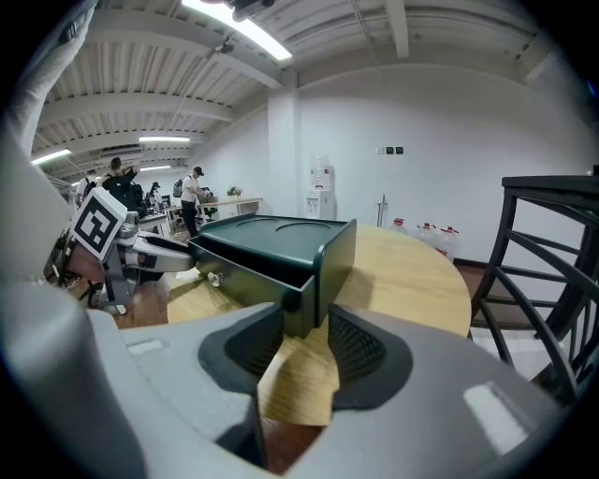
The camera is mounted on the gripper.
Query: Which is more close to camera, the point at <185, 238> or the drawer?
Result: the drawer
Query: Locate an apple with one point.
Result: There isn't an apple in this view.
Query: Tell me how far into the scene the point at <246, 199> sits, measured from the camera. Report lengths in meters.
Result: 2.37 m
